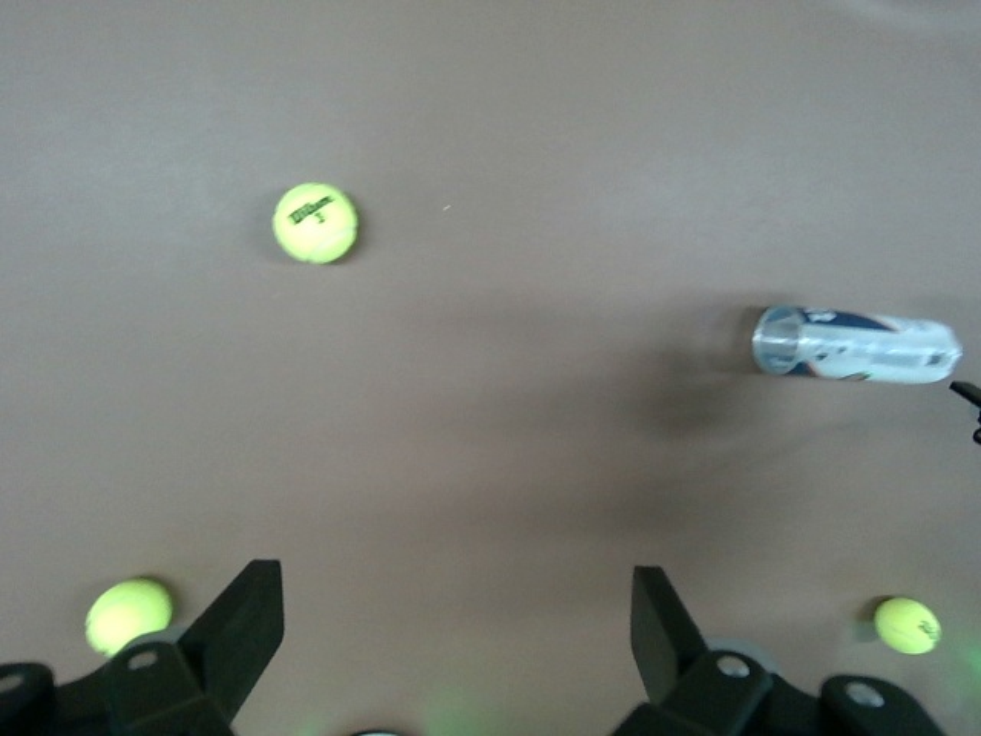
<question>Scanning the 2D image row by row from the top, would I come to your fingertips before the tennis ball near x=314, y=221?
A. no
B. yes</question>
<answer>A</answer>
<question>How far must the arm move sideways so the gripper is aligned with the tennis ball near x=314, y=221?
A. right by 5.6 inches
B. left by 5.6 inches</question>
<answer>B</answer>
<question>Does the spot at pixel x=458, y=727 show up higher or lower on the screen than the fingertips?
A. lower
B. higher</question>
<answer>A</answer>
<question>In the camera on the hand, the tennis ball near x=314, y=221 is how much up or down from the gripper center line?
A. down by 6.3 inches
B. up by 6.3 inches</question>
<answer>B</answer>
